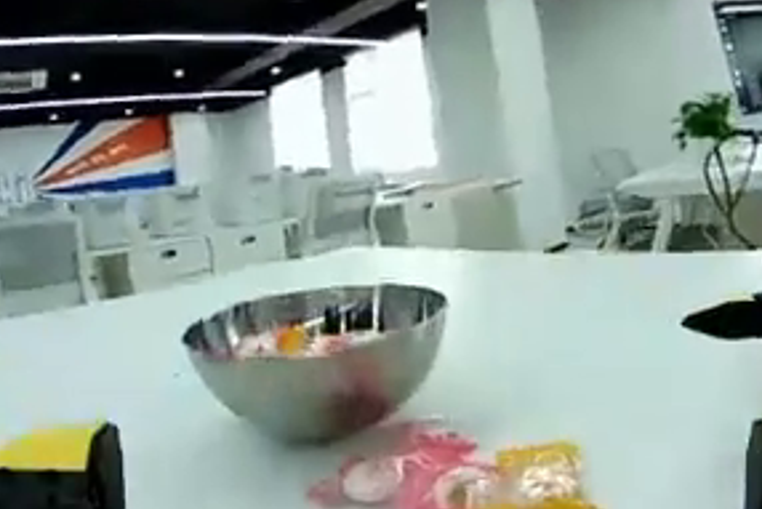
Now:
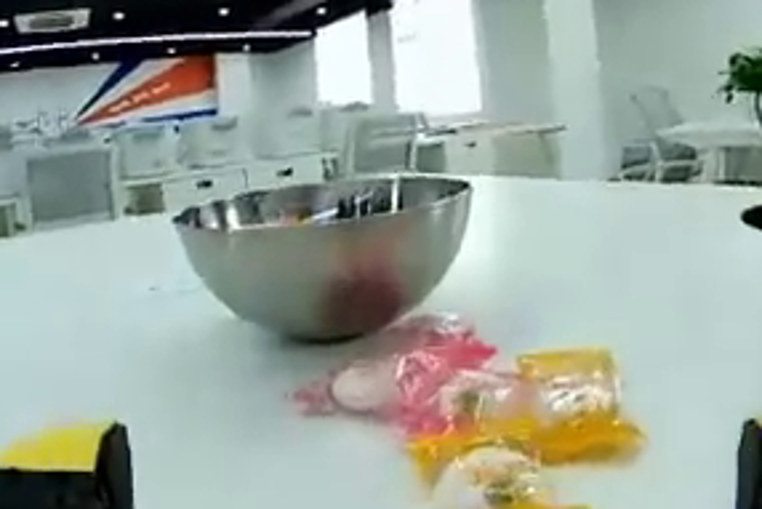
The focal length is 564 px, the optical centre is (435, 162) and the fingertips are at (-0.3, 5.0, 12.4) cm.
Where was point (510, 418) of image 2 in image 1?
[495, 506]
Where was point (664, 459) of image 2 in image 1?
out of view
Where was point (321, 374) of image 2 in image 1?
[328, 473]
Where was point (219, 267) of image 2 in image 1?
[232, 387]
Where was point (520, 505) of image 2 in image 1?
out of view
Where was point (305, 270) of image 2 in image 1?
[308, 387]
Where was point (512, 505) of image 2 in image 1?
out of view
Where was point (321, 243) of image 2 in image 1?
[322, 365]
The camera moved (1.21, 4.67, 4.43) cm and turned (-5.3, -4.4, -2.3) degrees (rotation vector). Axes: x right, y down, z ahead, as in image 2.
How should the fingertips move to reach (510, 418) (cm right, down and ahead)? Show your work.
Same point in image 1: (495, 506)
Lens distortion: too large to triangulate
Estimated depth ≈ 21.2 cm
Right of the camera ≈ 3.1 cm
Down from the camera ≈ 10.4 cm
Offset = (right, down, depth) - fingertips = (3.1, 10.4, 21.2) - (-0.3, 5.0, 12.4) = (3.4, 5.4, 8.8) cm
Between the fingers? no
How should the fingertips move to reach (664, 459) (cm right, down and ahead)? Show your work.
Same point in image 1: out of view, so can't triangulate
Estimated depth ≈ 18.5 cm
Right of the camera ≈ 9.0 cm
Down from the camera ≈ 11.6 cm
Offset = (right, down, depth) - fingertips = (9.0, 11.6, 18.5) - (-0.3, 5.0, 12.4) = (9.3, 6.6, 6.1) cm
Between the fingers? no
